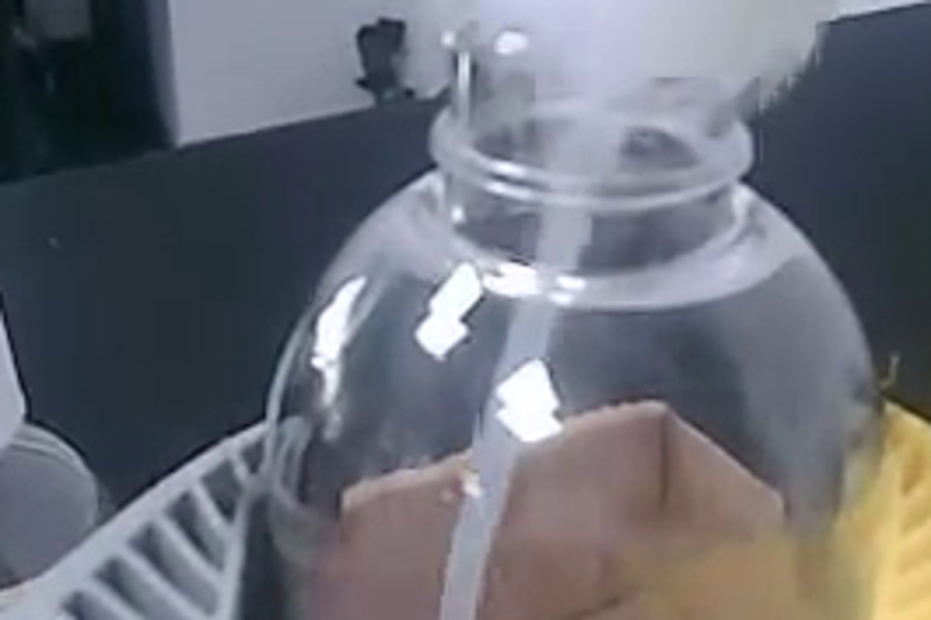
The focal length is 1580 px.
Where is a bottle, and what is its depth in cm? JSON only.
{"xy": [572, 443], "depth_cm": 9.8}
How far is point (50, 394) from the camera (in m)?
0.411
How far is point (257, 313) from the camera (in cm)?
44.7
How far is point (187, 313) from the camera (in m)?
0.447
